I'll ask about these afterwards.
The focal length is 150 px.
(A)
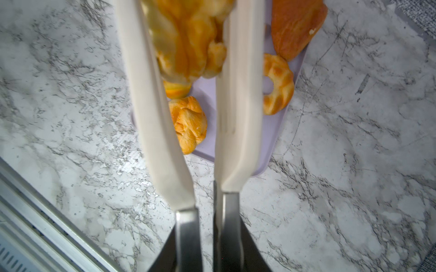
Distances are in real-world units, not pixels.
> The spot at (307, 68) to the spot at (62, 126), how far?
19.2 in or so.
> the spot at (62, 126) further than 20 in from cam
nope
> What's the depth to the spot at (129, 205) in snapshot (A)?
11.3 in or so.
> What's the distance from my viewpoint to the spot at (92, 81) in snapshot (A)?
11.6 in or so.
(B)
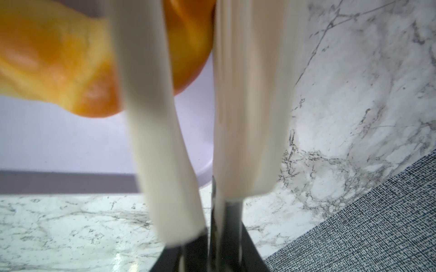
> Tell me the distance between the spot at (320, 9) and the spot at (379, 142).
Approximately 8.0 in.
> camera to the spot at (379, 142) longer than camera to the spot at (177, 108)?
yep
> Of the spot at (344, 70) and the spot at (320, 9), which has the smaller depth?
The spot at (320, 9), I think.
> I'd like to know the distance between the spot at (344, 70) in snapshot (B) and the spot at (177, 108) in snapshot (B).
Around 5.2 in, point to point.
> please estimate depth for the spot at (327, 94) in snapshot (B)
Depth: 5.1 in.
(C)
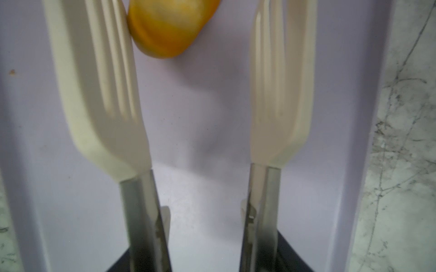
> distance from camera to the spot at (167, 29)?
I'd estimate 3.1 in.
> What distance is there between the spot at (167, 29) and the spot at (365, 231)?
Looks like 9.1 in.
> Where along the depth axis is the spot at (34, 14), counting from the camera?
It's 3.9 in away.
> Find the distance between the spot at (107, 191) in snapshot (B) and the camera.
Roughly 4.5 in.
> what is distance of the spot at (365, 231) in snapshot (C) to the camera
5.7 in or so.
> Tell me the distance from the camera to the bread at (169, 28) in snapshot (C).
Depth: 3.1 in.
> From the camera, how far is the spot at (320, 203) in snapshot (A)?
I'd estimate 11.5 in.
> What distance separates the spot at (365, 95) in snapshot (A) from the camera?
11.8 in.
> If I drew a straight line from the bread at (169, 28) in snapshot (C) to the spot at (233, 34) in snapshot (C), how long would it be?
1.9 in or so.
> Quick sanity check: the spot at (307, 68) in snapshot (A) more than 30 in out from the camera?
nope
